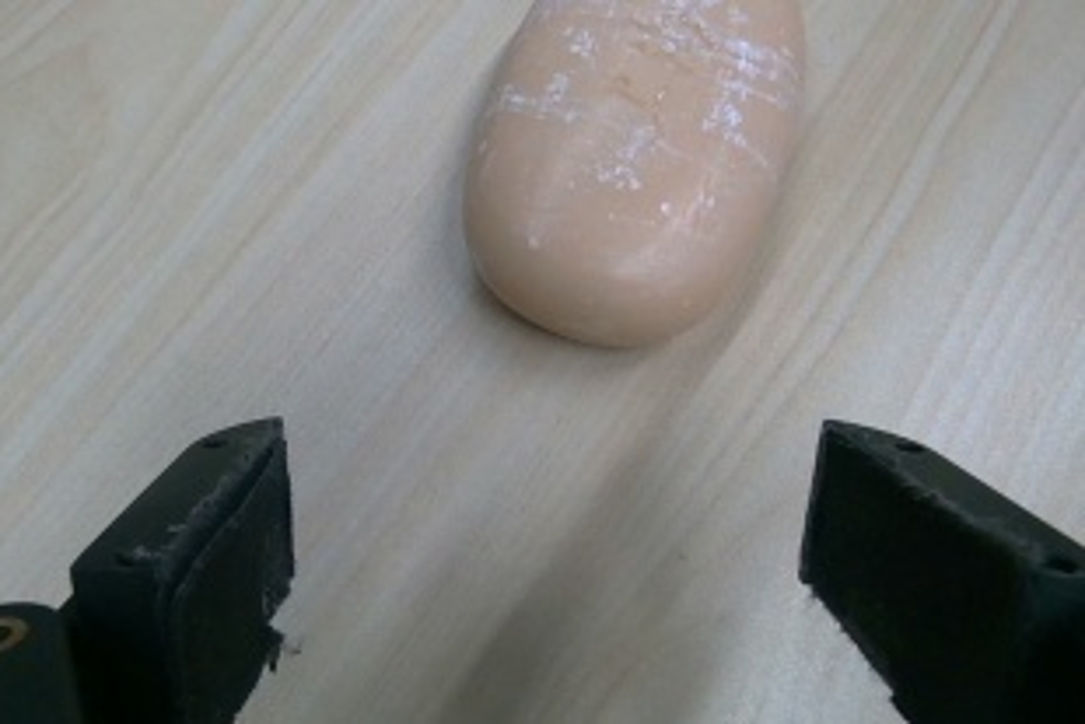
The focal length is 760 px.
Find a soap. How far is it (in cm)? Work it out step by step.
Location: (635, 134)
Opposite edges: (467, 173), (782, 173)
Span in the image = 782 - 467 = 315 px
True span ≈ 5.8 cm
Distance = focal length × true span / span in the image = 760 × 5.8 / 315 = 14.0 cm
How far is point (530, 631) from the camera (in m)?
0.140
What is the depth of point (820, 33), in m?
0.171
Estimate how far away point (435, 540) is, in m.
0.145
